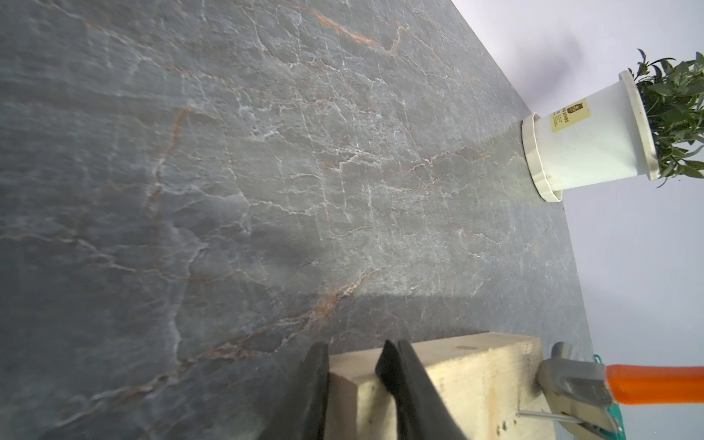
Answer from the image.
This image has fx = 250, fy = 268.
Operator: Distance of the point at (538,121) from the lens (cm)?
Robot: 43.6 cm
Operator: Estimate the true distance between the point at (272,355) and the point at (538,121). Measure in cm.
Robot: 53.3 cm
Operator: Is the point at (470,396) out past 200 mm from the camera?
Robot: No
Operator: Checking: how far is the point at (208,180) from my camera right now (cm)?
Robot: 10.1 cm
